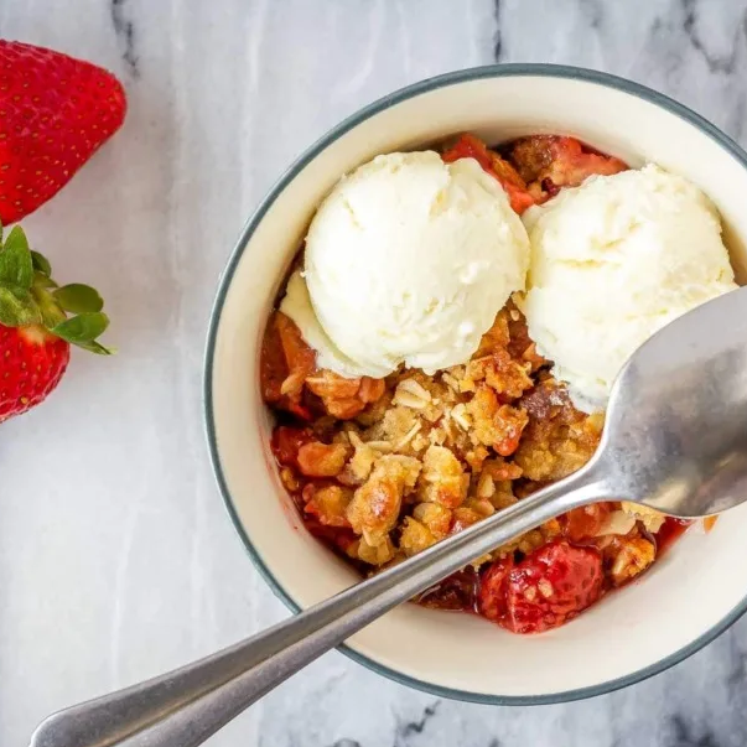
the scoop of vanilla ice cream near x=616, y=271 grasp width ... 1.7 inches
